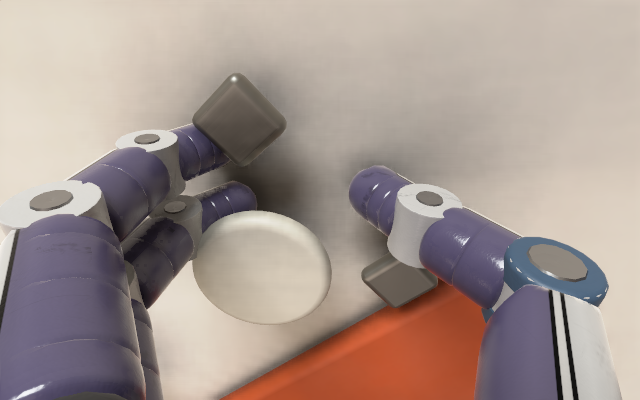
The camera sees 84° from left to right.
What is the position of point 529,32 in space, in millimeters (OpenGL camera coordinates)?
(62, 50, -105)

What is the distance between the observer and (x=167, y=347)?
190 mm

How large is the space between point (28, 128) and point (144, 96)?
4.9 centimetres

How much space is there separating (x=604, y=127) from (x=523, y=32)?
0.145ft

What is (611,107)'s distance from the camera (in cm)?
11.4

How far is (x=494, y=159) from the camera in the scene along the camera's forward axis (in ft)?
0.412

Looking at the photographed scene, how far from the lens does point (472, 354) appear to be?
0.516ft

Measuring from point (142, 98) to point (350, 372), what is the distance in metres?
0.147

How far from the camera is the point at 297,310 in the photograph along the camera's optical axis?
0.126 m

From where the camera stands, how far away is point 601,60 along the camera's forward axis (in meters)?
0.108

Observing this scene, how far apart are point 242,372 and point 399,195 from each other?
150 mm

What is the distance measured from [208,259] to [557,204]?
0.127 m

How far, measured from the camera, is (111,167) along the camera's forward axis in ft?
0.276

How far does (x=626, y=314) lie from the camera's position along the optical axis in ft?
0.515

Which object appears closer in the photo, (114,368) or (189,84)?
(114,368)

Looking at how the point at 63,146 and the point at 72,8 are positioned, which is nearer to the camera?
the point at 72,8

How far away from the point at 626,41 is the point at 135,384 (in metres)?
0.147

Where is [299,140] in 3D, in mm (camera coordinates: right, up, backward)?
(-7, 21, -127)

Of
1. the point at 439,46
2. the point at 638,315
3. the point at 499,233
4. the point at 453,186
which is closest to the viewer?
the point at 499,233

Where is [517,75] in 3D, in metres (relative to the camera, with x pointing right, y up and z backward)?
(0.062, 0.039, -0.111)

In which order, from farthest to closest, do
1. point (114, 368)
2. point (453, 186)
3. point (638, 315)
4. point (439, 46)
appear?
point (638, 315), point (453, 186), point (439, 46), point (114, 368)

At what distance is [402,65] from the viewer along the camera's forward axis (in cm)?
11.2

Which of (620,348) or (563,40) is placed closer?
(563,40)
